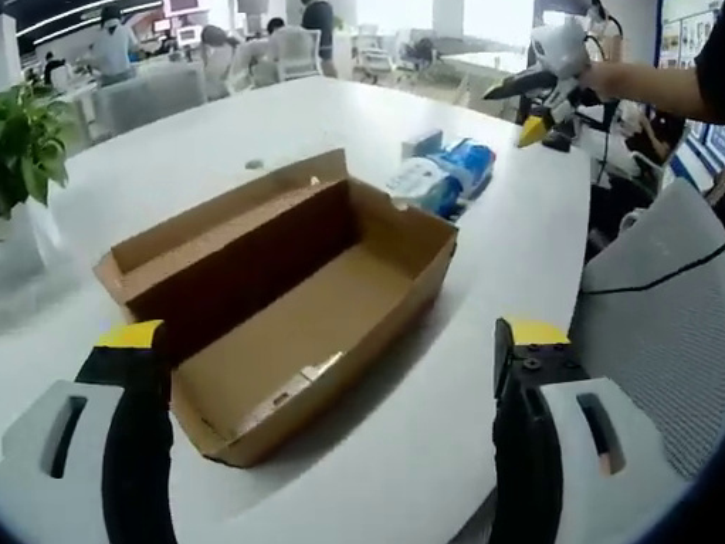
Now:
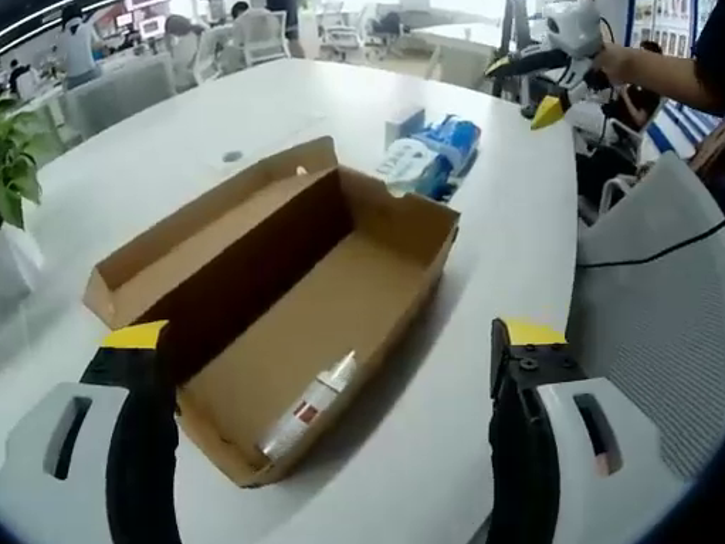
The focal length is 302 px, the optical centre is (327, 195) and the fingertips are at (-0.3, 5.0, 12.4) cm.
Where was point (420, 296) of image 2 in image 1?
[408, 303]
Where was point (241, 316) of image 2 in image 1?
[241, 308]
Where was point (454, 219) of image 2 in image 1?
[452, 234]
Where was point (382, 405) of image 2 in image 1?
[367, 404]
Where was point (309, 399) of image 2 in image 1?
[290, 390]
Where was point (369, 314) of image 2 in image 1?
[363, 318]
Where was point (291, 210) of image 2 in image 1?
[298, 215]
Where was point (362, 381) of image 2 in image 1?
[342, 378]
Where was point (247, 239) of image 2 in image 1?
[254, 238]
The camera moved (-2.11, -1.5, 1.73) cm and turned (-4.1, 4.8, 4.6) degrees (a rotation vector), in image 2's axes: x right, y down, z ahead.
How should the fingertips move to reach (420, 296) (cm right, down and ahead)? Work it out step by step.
In image 1: (408, 303)
Lens distortion: small
Without the rotation = (408, 303) rotated by (4.1, -4.8, -4.6) degrees = (387, 272)
Disparity in x = 387 - 420 = -33 px
Pixels from centre = 387 - 327 = 60 px
Depth = (focal length · move right - pixels from centre · move ahead) / disparity = (302 · (-2.11) - 60 · 1.73) / (-33) = (-637.22 - 103.8) / (-33) = -741.02 / (-33) = 22.5 cm
Right of the camera ≈ 7.5 cm
Down from the camera ≈ 8.1 cm
Offset = (right, down, depth) - fingertips = (7.5, 8.1, 22.5) - (-0.3, 5.0, 12.4) = (7.8, 3.1, 10.1) cm
Between the fingers? no
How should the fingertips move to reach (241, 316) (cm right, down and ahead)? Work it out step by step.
In image 1: (241, 308)
Lens distortion: small
Without the rotation = (241, 308) rotated by (4.1, -4.8, -4.6) degrees = (224, 294)
Disparity in y = 294 - 316 = -22 px
Pixels from centre = 294 - 195 = 99 px
Depth = (focal length · move down - pixels from centre · move ahead) / disparity = (302 · (-1.5) - 99 · 1.73) / (-22) = (-453 - 171.27) / (-22) = -624.27 / (-22) = 28.4 cm
Right of the camera ≈ -8.8 cm
Down from the camera ≈ 12.4 cm
Offset = (right, down, depth) - fingertips = (-8.8, 12.4, 28.4) - (-0.3, 5.0, 12.4) = (-8.5, 7.4, 16.0) cm
Between the fingers? no
